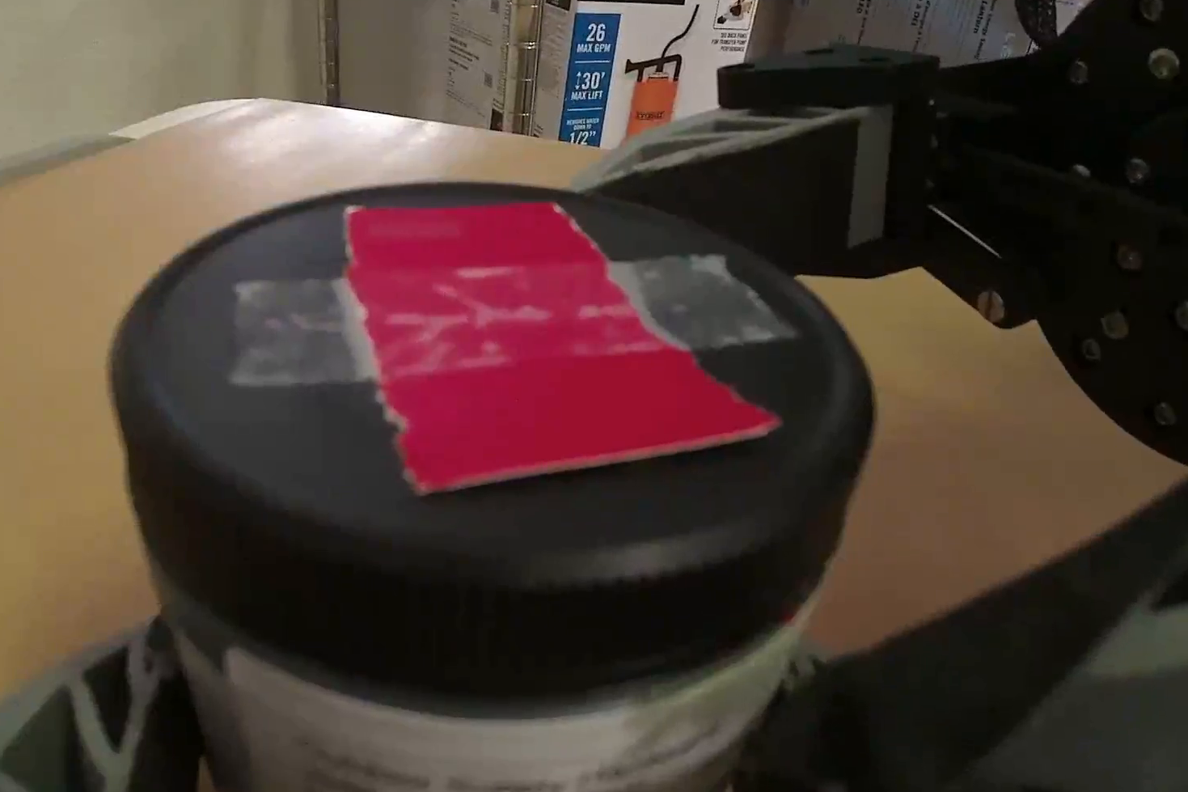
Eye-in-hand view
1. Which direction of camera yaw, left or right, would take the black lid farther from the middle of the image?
right
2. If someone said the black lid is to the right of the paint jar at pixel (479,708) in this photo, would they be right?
no
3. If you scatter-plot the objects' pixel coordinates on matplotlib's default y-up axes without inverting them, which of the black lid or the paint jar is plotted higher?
the paint jar
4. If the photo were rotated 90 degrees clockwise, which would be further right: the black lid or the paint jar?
the black lid
